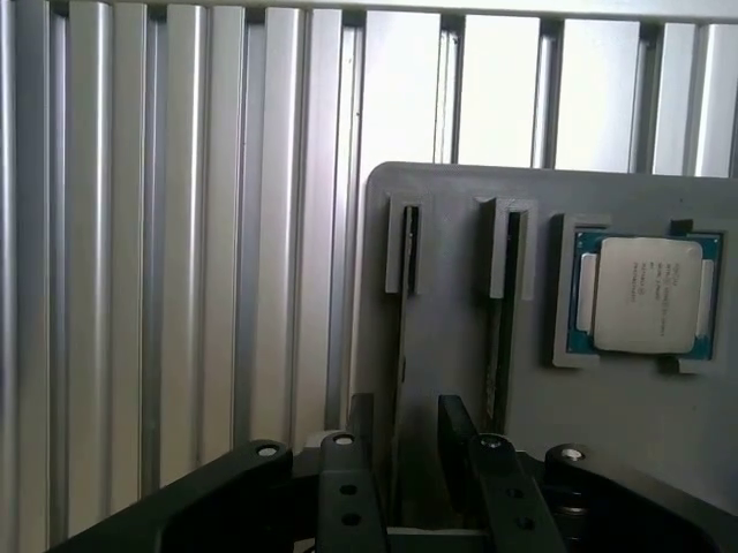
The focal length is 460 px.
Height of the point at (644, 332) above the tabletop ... 21 mm
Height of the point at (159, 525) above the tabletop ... 117 mm
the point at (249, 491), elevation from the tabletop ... 98 mm
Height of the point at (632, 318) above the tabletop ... 22 mm
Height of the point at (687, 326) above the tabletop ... 21 mm
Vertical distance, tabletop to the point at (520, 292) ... 31 mm
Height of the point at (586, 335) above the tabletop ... 19 mm
